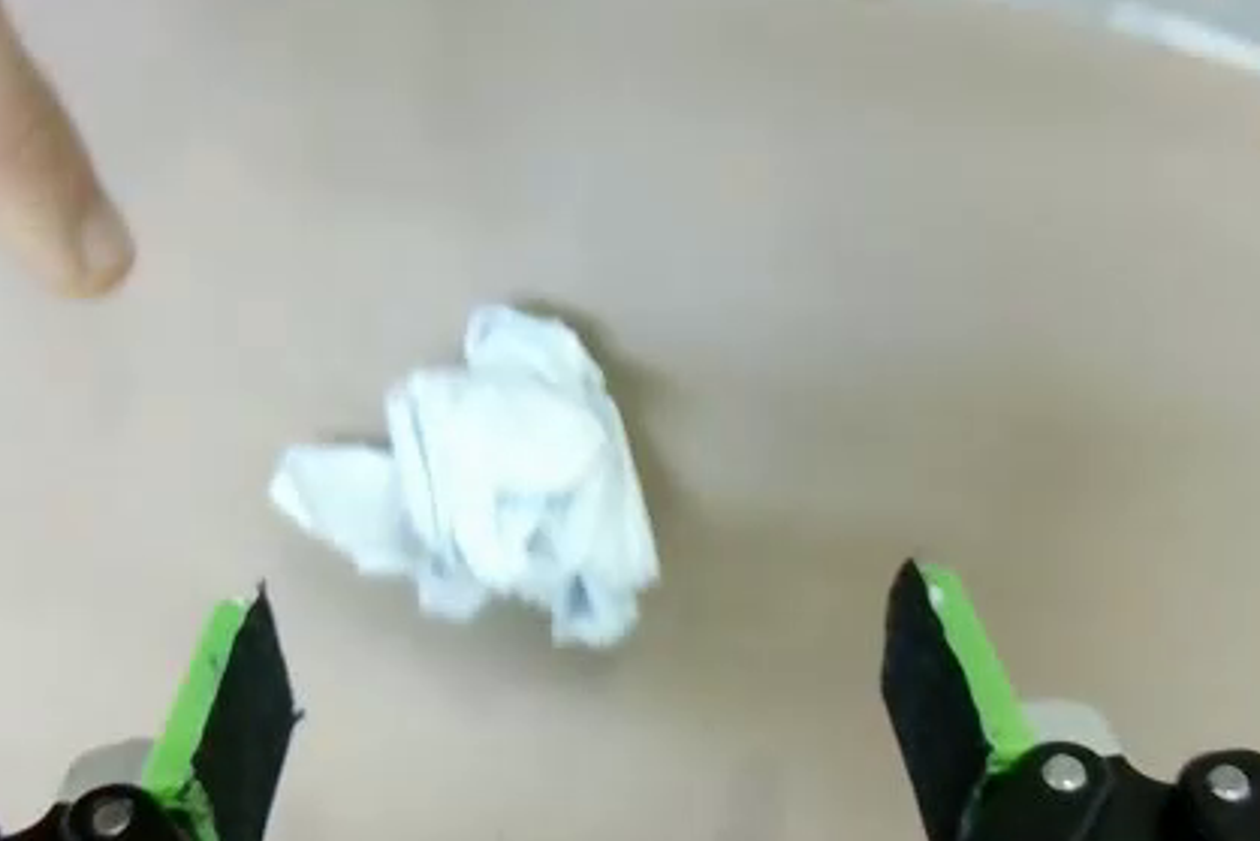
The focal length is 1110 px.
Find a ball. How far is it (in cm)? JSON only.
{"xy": [483, 471], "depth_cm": 17.3}
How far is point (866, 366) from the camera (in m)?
0.19
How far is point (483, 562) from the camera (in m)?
0.17
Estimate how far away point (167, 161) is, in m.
0.22
